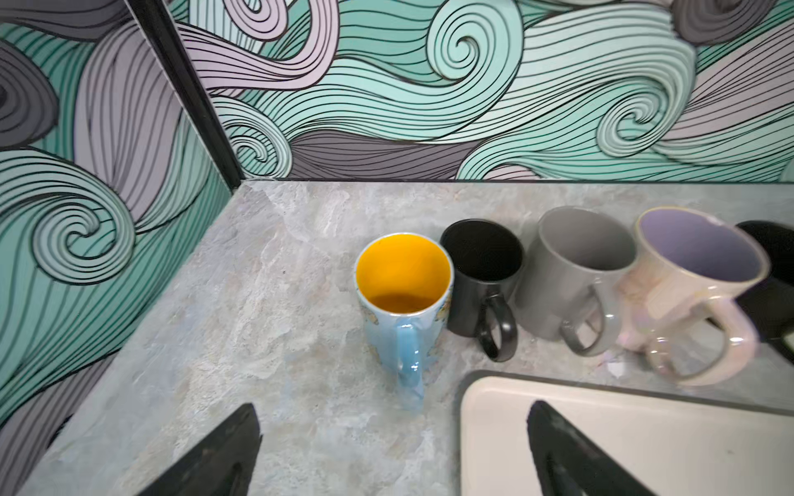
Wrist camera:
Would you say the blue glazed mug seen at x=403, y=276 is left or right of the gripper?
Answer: Right, as far as I can tell.
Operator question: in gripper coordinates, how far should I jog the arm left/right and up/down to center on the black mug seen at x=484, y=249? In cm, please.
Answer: Move the gripper 10.3 centimeters to the right and 4.9 centimeters down.
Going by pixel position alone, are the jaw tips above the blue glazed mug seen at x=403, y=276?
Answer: No.
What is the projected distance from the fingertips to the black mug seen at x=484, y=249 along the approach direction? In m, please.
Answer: Still 0.218 meters.
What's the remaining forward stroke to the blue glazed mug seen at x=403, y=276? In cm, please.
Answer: Roughly 19.0 centimeters ahead of the tips.
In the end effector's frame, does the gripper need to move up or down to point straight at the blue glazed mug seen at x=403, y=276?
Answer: Move down.
